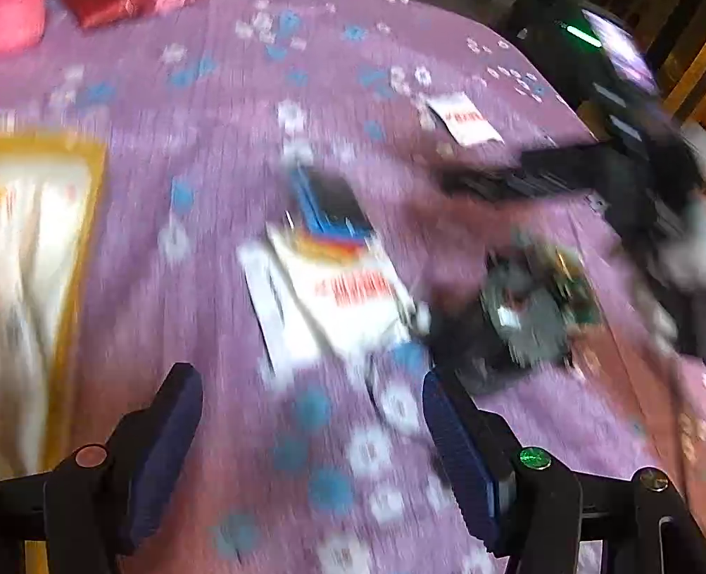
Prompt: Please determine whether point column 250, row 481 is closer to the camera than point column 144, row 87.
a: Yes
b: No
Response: a: Yes

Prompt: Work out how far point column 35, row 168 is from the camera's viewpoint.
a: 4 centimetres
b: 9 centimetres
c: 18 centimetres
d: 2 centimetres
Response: c: 18 centimetres

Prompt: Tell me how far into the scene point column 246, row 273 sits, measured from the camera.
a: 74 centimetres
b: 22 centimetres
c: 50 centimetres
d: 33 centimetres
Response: b: 22 centimetres

